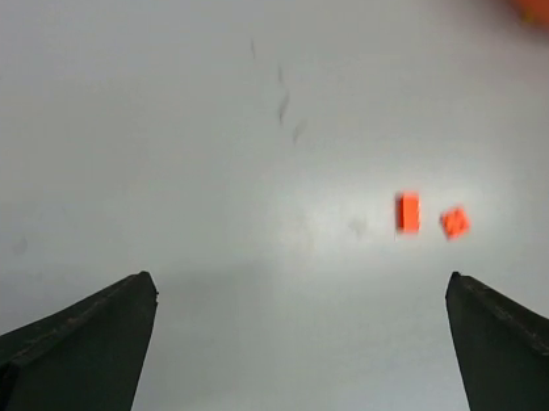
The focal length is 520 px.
Exercise: find the lateral displacement from the fingertips to the small orange square located at (455, 221).
1. left by 9.7 cm
2. right by 9.7 cm
=> 2
For this image, determine the depth of the small orange square located at (455, 221).
1. 15.6 cm
2. 23.1 cm
3. 10.5 cm
4. 34.3 cm
=> 4
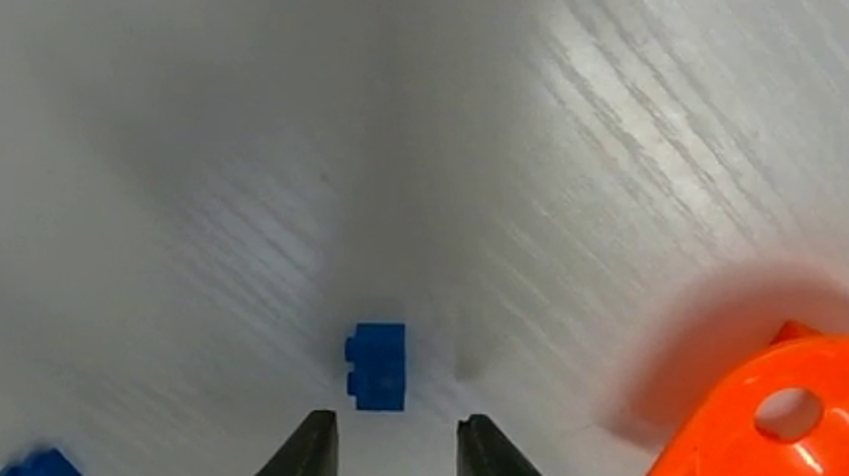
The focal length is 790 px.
Exercise: find the lateral displacement from the fingertips to the tiny blue lego located at (377, 345). Measure in cm.
=> Left by 0.4 cm
For this image, determine the depth of the tiny blue lego located at (377, 345).
1. 15.1 cm
2. 3.6 cm
3. 31.0 cm
4. 7.4 cm
=> 1
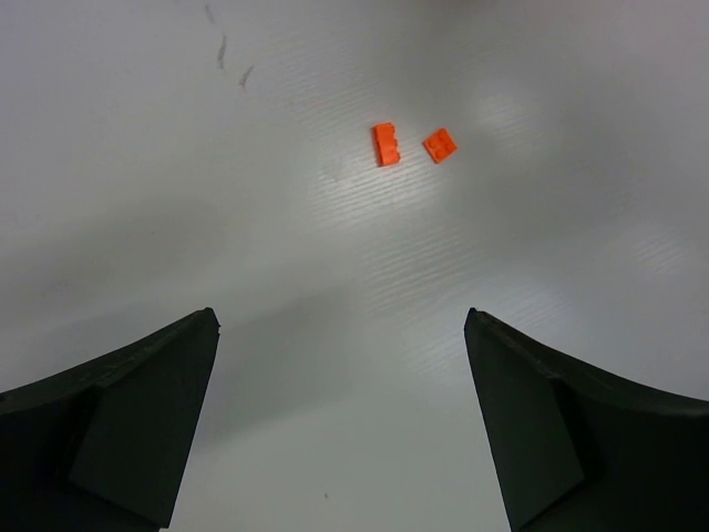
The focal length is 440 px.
Exercise: find the lateral displacement from the fingertips to the small orange brick located at (439, 144).
1. left by 5.7 cm
2. right by 5.7 cm
=> 2
For this image, determine the depth of the small orange brick located at (439, 144).
1. 26.6 cm
2. 8.6 cm
3. 15.1 cm
4. 46.8 cm
=> 1
